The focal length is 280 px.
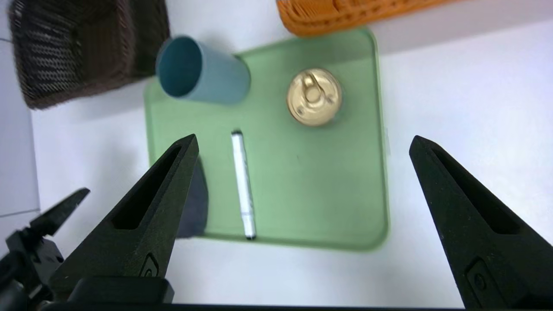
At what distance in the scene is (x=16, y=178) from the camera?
0.65 meters

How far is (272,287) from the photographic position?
39.7 centimetres

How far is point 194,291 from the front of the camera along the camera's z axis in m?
0.46

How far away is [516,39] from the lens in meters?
0.27

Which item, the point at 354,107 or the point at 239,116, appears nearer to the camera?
the point at 354,107

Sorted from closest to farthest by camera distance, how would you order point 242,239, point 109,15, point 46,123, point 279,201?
point 279,201 → point 242,239 → point 109,15 → point 46,123

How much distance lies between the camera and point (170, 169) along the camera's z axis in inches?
3.76

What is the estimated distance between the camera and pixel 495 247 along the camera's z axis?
6.8 centimetres

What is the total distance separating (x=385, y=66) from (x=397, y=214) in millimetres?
170

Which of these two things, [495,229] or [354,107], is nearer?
[495,229]

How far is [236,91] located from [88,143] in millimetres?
401

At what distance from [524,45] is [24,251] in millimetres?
568

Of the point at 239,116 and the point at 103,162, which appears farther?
the point at 103,162

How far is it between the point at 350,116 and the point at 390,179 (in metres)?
0.09

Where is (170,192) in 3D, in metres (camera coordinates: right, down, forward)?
(-0.035, 0.011, 0.090)

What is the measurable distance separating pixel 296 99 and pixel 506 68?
21.1 cm

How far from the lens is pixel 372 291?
33.5 cm

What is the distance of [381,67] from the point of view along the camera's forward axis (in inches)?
12.71

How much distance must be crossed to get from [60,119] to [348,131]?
63.8 cm

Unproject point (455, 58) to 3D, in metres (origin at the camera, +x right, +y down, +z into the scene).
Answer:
(0.184, -0.103, 0.290)

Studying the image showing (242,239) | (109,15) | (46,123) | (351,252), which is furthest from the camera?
(46,123)

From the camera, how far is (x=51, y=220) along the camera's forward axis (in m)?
0.35

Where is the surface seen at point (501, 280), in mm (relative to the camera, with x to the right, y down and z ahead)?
(53, 30, 66)
